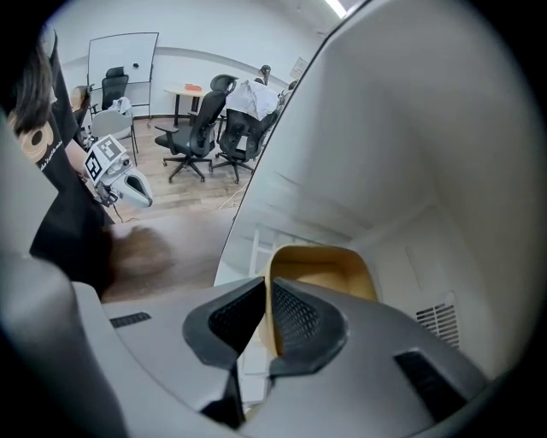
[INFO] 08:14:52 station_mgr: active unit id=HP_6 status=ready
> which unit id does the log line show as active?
The active unit id is HP_6.
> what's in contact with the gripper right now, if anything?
The jaws look to be at the rim of the yellowish-tan container, but it's not clear from this view whether they're actually gripping it.
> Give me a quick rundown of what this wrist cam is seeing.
The gripper is in the foreground, in front of a white, box-like interior with a yellowish-tan container in it. To the left is an office-type room with swivel chairs, a whiteboard and a small table. A person in dark clothing is at the left edge, next to a white device with black-and-white square markers.
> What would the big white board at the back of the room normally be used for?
It's a whiteboard, normally used for writing or drawing with dry-erase markers.
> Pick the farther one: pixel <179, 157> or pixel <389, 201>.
pixel <179, 157>
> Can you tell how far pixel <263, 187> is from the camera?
around 13.5 centimetres
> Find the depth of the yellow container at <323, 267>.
around 15.2 centimetres
